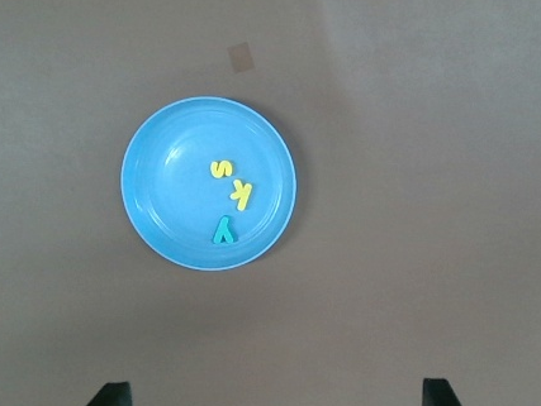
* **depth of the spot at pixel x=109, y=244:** 61 cm
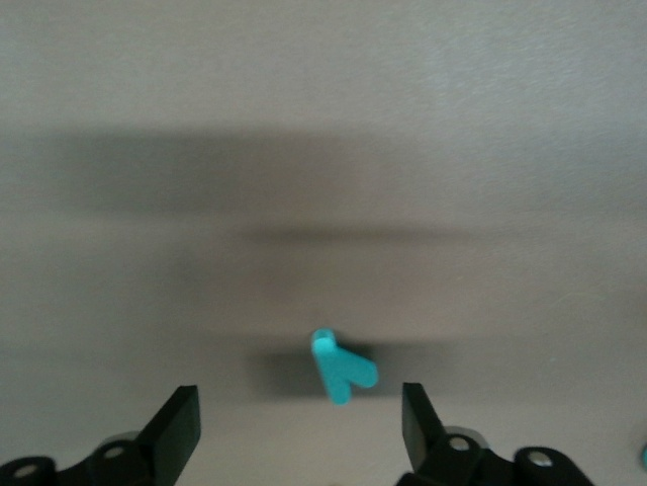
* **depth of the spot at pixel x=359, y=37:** 13 cm
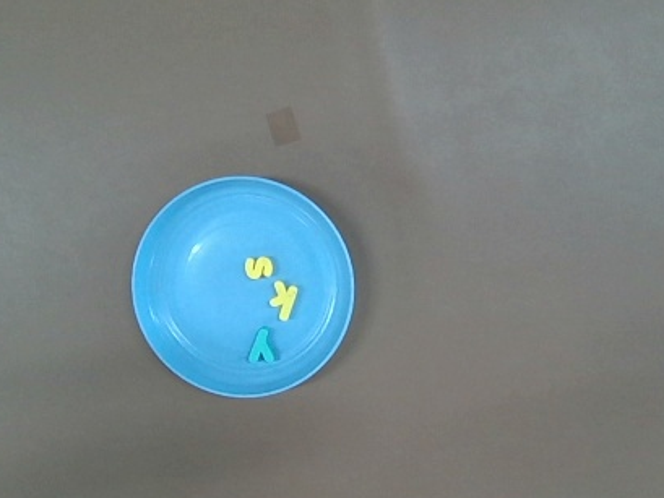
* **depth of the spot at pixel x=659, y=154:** 56 cm
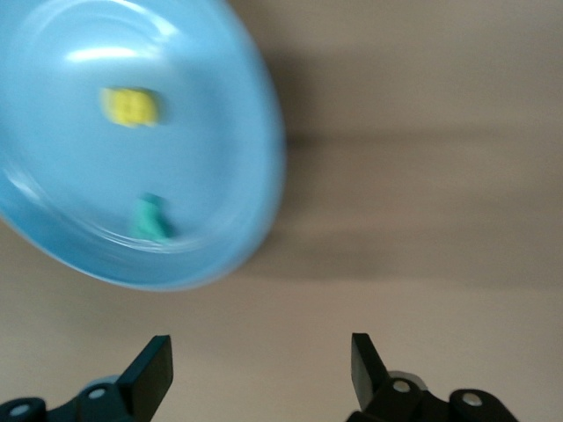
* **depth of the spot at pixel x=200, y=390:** 32 cm
